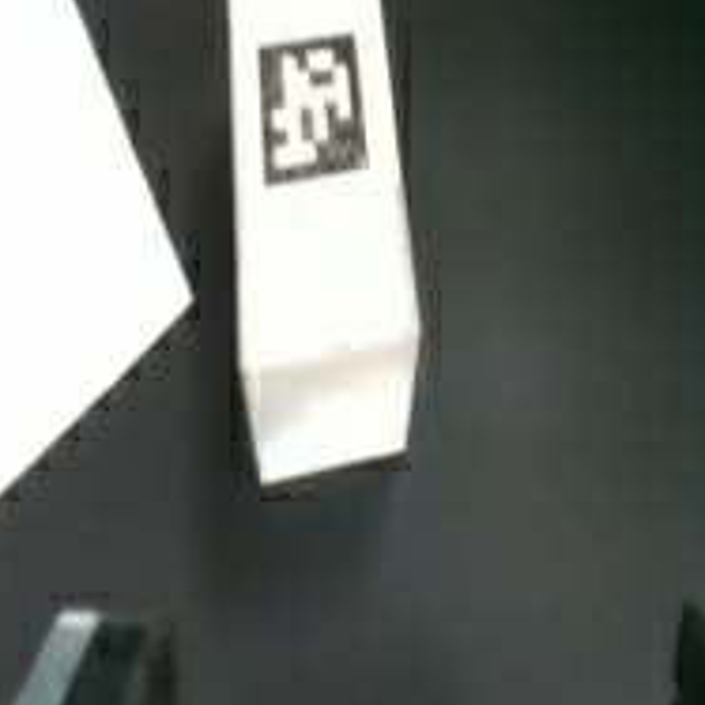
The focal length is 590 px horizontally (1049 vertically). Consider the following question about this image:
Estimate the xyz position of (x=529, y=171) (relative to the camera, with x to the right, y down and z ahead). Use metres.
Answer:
(0.045, -0.026, 0.150)

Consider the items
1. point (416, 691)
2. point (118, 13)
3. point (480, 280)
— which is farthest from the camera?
point (118, 13)

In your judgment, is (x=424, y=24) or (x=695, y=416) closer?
(x=695, y=416)

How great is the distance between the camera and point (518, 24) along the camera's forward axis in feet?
0.534

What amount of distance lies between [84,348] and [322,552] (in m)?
0.059

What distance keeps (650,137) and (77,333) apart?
0.144 meters

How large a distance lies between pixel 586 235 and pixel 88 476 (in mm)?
118

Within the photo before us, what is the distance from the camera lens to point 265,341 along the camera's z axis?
0.102m

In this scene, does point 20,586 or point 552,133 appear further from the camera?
point 552,133

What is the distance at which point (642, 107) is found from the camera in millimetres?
156

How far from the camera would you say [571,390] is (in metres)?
0.133

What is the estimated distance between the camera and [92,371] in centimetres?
13.4

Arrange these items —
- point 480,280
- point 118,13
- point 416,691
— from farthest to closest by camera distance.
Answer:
point 118,13, point 480,280, point 416,691

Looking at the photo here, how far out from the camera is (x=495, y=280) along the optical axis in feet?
0.463

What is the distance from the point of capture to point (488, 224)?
0.145 metres

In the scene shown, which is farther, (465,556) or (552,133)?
(552,133)

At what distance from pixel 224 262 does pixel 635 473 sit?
97 mm

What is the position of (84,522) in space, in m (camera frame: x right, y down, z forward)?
(-0.054, 0.019, 0.125)

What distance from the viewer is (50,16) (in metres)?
0.162

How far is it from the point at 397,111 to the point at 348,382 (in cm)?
6.1

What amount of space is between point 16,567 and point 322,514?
0.060 m

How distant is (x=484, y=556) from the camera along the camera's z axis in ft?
0.404

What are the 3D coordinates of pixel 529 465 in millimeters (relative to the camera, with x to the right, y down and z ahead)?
(39, 14, 129)
